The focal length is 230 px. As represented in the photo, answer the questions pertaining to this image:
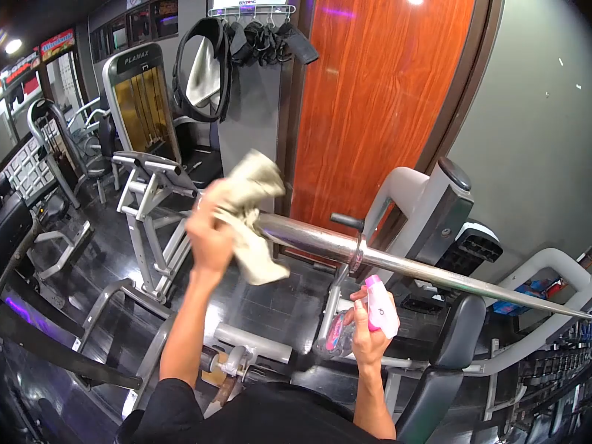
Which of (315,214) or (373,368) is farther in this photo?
(315,214)

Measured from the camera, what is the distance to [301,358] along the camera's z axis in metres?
1.255

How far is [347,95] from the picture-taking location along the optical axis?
29.75 inches

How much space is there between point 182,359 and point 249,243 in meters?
0.242

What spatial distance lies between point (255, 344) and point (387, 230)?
3.329 feet

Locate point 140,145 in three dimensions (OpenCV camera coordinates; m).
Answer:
(-1.357, -0.680, 1.562)

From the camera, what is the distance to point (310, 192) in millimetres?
1206

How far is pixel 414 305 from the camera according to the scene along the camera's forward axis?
1.164 metres

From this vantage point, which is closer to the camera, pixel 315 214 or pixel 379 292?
pixel 379 292

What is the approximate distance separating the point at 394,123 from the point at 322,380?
57.77 inches

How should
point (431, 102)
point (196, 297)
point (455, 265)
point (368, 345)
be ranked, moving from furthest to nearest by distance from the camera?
point (455, 265), point (431, 102), point (196, 297), point (368, 345)

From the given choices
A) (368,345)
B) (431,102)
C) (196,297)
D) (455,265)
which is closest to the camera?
(368,345)

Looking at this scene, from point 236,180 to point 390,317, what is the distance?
0.899 feet

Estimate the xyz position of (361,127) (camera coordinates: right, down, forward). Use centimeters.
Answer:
(26.5, -38.2, 83.2)

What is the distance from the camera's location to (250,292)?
152.9 centimetres

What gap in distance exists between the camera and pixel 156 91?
1.480 metres

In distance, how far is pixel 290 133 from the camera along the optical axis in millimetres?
968

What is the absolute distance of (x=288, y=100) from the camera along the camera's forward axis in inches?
32.41

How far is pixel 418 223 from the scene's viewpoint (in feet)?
1.291

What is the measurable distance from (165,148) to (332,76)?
6.028ft

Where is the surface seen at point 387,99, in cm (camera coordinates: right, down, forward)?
(34.3, -46.1, 71.2)

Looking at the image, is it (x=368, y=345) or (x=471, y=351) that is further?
(x=471, y=351)

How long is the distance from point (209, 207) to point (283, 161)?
814 mm
